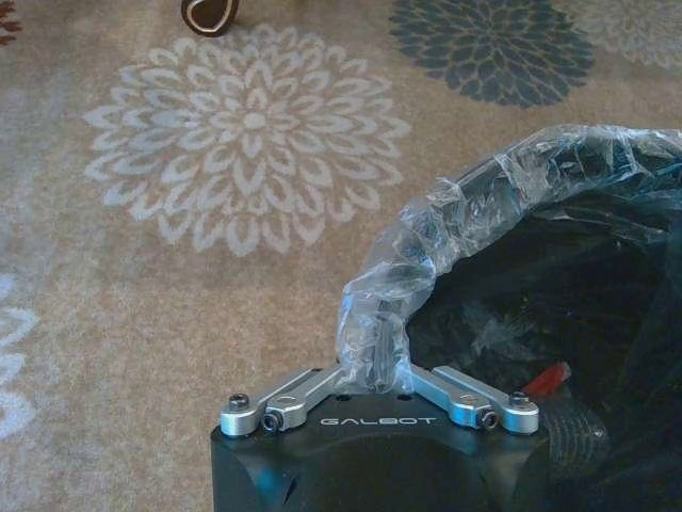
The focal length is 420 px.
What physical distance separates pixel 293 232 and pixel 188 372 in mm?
205

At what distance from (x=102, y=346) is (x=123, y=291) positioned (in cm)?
6.3

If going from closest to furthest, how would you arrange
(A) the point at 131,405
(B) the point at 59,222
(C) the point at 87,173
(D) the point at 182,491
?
(D) the point at 182,491, (A) the point at 131,405, (B) the point at 59,222, (C) the point at 87,173

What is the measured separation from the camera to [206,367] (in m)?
0.443

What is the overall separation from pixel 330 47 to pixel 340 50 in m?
0.018

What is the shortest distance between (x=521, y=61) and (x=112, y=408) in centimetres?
81.0

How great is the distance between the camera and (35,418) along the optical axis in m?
0.404

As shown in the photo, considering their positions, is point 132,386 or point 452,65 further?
point 452,65

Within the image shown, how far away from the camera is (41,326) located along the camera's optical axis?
1.459ft

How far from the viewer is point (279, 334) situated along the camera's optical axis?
0.468 m

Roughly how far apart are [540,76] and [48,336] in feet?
2.693

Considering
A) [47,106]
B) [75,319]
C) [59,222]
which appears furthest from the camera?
[47,106]

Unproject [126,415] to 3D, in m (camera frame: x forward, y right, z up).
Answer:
(0.413, -0.215, -0.152)

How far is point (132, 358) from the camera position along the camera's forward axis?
0.440 m

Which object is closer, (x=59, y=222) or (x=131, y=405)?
(x=131, y=405)

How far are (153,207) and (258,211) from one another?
5.14 inches

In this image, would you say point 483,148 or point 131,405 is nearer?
point 131,405

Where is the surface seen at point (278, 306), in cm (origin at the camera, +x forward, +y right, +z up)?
(48.2, -7.4, -5.1)

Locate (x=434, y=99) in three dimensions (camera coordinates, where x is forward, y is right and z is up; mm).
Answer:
(671, 146, 260)

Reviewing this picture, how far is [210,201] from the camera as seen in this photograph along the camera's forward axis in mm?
541

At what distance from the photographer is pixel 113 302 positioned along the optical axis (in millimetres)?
466

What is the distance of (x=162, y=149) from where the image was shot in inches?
22.51

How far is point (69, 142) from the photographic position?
56.2 centimetres
